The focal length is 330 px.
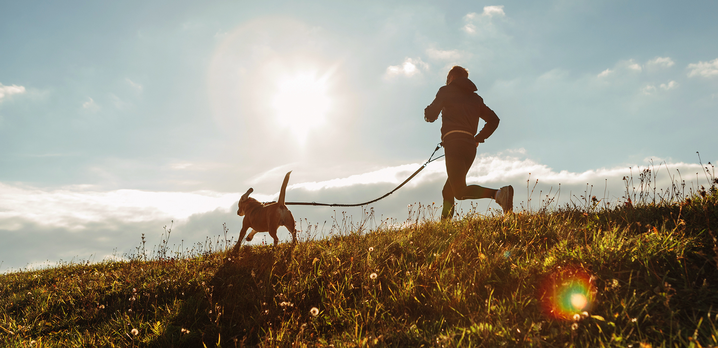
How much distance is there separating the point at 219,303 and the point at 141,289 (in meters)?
1.58

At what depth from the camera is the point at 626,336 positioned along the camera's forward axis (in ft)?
7.16

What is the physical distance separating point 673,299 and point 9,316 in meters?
8.06

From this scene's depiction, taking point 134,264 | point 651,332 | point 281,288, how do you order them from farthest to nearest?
1. point 134,264
2. point 281,288
3. point 651,332

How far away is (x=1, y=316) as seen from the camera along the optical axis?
5043 mm

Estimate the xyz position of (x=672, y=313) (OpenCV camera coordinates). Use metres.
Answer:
(2.06, 0.91, 2.17)

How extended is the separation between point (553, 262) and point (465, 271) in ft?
2.60

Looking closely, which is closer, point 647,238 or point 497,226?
point 647,238

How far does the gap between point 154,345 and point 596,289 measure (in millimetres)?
4036

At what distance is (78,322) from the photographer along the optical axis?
14.4 feet

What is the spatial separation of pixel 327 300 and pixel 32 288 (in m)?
7.12

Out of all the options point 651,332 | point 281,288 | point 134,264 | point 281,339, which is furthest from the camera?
point 134,264

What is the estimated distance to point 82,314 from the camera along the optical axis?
457cm

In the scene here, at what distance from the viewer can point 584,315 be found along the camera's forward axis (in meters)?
2.27

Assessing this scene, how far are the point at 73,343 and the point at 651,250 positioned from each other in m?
5.87

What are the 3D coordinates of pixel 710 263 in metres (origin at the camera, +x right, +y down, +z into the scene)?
(2.94, 0.75, 2.76)

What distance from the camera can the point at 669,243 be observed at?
303 cm

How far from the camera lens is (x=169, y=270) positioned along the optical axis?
207 inches

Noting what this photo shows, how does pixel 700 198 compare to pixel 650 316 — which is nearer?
pixel 650 316

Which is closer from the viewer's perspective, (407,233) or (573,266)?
(573,266)

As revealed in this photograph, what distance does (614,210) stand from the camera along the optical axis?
4914mm

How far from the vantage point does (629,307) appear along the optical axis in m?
2.39

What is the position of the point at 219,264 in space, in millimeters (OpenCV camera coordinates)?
(-2101, 1358, 5000)
